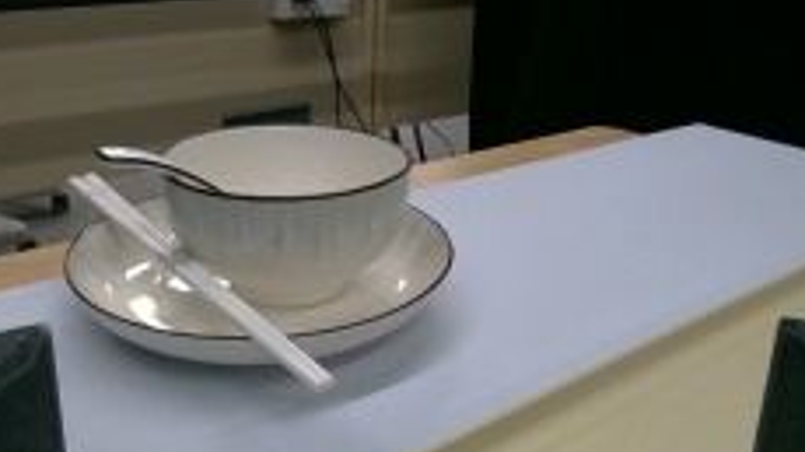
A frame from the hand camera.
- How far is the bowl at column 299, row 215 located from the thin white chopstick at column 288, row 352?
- about 62mm
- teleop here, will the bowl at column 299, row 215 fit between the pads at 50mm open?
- nope
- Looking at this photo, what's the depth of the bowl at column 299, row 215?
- about 302mm
